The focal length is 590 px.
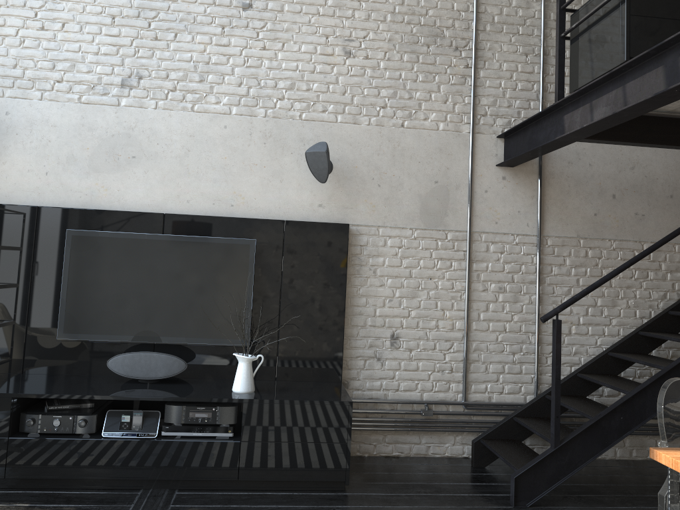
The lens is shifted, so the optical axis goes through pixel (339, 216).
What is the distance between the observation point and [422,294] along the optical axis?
4.53m

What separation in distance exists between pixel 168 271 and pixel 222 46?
1.75m

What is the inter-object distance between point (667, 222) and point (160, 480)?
4.26 metres

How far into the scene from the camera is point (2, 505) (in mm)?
3237

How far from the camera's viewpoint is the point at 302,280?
4.34m

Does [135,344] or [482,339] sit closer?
[135,344]

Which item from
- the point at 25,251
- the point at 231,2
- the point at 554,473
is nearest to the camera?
the point at 554,473

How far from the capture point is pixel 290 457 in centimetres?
364

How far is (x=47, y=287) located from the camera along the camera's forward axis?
4.13 metres

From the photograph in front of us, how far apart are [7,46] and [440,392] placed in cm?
414

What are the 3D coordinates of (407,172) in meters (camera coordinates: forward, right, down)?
(4.59, 0.53, -0.35)

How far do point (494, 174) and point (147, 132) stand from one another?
270 cm

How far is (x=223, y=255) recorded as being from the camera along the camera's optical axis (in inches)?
166

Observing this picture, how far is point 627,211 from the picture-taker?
4777 mm

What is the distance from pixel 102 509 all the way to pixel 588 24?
3.96 m

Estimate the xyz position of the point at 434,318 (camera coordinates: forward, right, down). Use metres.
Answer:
(4.53, 0.73, 0.78)

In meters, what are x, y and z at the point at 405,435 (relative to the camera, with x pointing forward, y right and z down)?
(4.44, 0.49, 1.65)

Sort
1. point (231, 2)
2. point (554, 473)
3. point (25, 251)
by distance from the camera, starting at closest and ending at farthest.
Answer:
point (554, 473)
point (25, 251)
point (231, 2)

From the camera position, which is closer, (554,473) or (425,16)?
(554,473)

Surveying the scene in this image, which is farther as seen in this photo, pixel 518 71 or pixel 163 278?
pixel 518 71

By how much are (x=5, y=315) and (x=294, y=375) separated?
2058mm

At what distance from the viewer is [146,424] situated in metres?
3.64

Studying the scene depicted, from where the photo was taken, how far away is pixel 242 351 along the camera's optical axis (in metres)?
4.25
